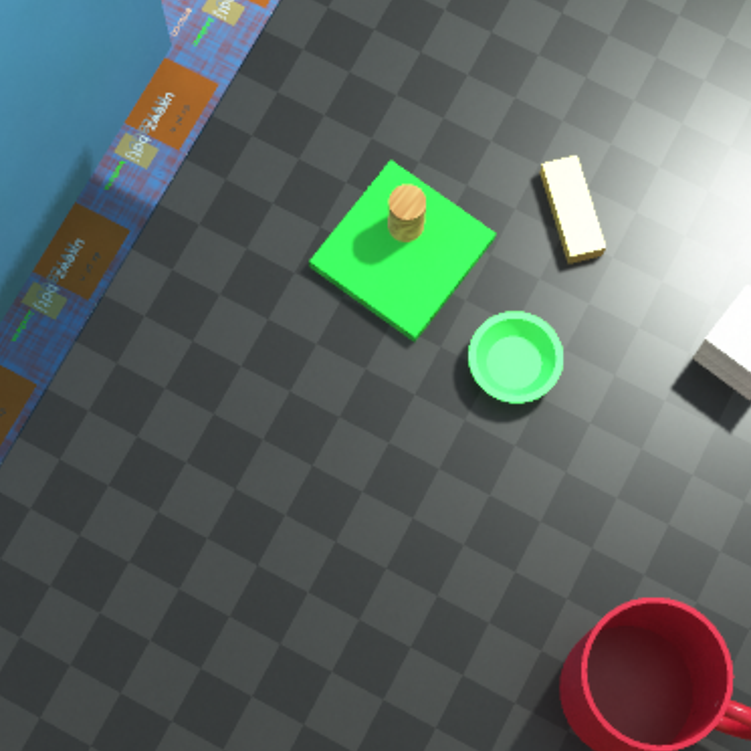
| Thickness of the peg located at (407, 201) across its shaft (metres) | 0.023 |
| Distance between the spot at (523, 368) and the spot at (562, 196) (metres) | 0.115 |
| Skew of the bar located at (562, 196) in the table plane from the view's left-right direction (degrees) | 75 |
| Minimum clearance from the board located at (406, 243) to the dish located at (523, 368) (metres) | 0.030 |
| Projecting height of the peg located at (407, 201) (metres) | 0.042 |
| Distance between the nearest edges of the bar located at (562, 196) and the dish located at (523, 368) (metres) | 0.047 |
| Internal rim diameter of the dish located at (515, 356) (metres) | 0.050 |
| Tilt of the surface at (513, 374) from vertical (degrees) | 90 |
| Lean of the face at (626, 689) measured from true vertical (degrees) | 90 |
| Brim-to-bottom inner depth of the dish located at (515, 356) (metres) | 0.014 |
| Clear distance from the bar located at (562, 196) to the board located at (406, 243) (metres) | 0.041 |
